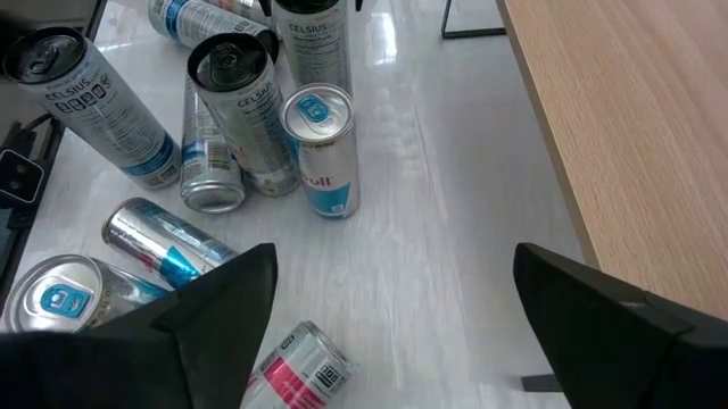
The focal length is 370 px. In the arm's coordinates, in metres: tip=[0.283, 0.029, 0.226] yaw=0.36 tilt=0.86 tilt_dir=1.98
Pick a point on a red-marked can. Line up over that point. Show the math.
Red-marked can: pixel (302, 375)
Spot straight below the gripper: (390, 354)
Offset right in the image: about -0.062 m
Offset up in the image: about -0.020 m
Image right, in the arm's axes = (cos(yaw), sin(yaw)) = (cos(0.36), sin(0.36)) = (0.936, 0.352)
Image up, in the arm's axes = (-sin(yaw), cos(yaw)) = (-0.352, 0.936)
Move = offset right * image right + offset up * image up = -0.062 * (0.936, 0.352) + (-0.020) * (-0.352, 0.936) = (-0.051, -0.041) m
New position = tip + move = (0.283, 0.029) + (-0.051, -0.041) = (0.232, -0.012) m
Distance to move = sqrt((-0.051)^2 + (-0.041)^2) = 0.065 m
Lined up before the move (within 0.02 m)? 0.065 >= 0.02, so no
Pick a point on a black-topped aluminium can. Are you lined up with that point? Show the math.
Black-topped aluminium can: pixel (231, 72)
Spot straight below the gripper: (390, 354)
Offset right in the image: about -0.104 m
Offset up in the image: about 0.159 m
Image right, in the arm's axes = (cos(yaw), sin(yaw)) = (cos(0.36), sin(0.36)) = (0.936, 0.352)
Image up, in the arm's axes = (-sin(yaw), cos(yaw)) = (-0.352, 0.936)
Move = offset right * image right + offset up * image up = -0.104 * (0.936, 0.352) + 0.159 * (-0.352, 0.936) = (-0.153, 0.112) m
New position = tip + move = (0.283, 0.029) + (-0.153, 0.112) = (0.130, 0.141) m
Distance to move = sqrt((-0.153)^2 + 0.112^2) = 0.190 m
Lined up (within 0.02 m)? 0.190 >= 0.02, so no
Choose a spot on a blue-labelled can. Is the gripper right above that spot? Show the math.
Blue-labelled can: pixel (178, 251)
Spot straight below the gripper: (390, 354)
Offset right in the image: about -0.173 m
Offset up in the image: about 0.071 m
Image right, in the arm's axes = (cos(yaw), sin(yaw)) = (cos(0.36), sin(0.36)) = (0.936, 0.352)
Image up, in the arm's axes = (-sin(yaw), cos(yaw)) = (-0.352, 0.936)
Move = offset right * image right + offset up * image up = -0.173 * (0.936, 0.352) + 0.071 * (-0.352, 0.936) = (-0.187, 0.006) m
New position = tip + move = (0.283, 0.029) + (-0.187, 0.006) = (0.096, 0.035) m
Distance to move = sqrt((-0.187)^2 + 0.006^2) = 0.187 m
Lined up (within 0.02 m)? 0.187 >= 0.02, so no
